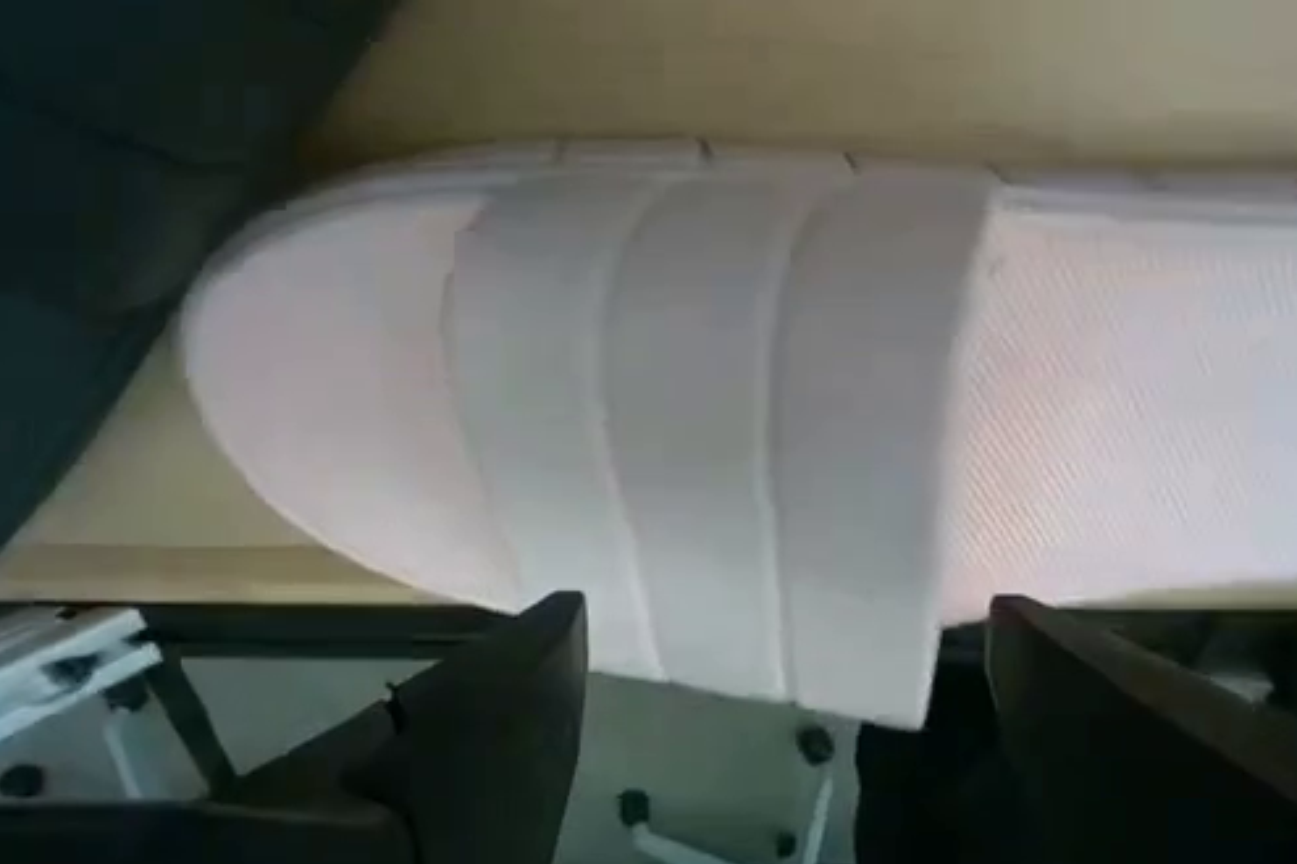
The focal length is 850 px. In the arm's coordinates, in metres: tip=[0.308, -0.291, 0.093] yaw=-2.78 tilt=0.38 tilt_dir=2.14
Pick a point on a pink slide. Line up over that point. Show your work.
Pink slide: at (757, 421)
Going straight down, the gripper lands at: (767, 495)
Offset right in the image: about -0.002 m
Offset up in the image: about 0.011 m
Image right, in the arm's axes = (cos(yaw), sin(yaw)) = (cos(-2.78), sin(-2.78)) = (-0.935, -0.354)
Image up, in the arm's axes = (-sin(yaw), cos(yaw)) = (0.354, -0.935)
Move = offset right * image right + offset up * image up = -0.002 * (-0.935, -0.354) + 0.011 * (0.354, -0.935) = (0.006, -0.010) m
Goal = tip + move = (0.308, -0.291) + (0.006, -0.010) = (0.314, -0.301) m
Distance to move = sqrt(0.006^2 + (-0.010)^2) = 0.012 m
Lined up before the move (within 0.02 m)? 0.012 < 0.02, so yes
